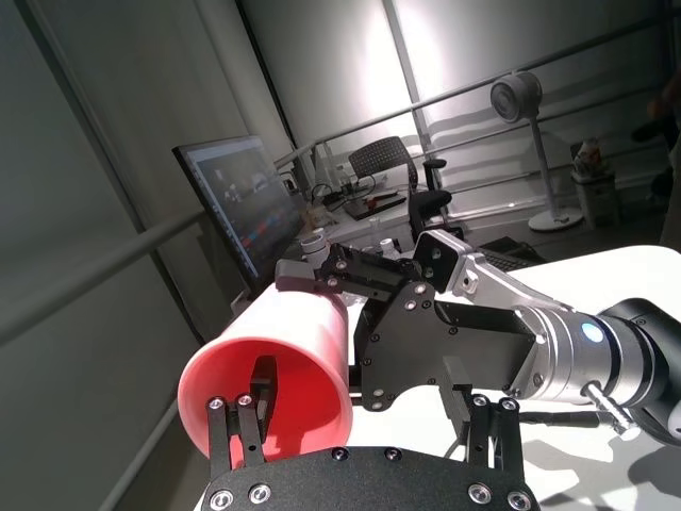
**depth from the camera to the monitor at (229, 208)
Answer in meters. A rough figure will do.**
Estimated at 1.03 meters.

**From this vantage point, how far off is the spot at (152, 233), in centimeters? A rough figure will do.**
The spot at (152, 233) sits about 104 centimeters away.

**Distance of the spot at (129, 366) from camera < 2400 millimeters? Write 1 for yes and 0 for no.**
1

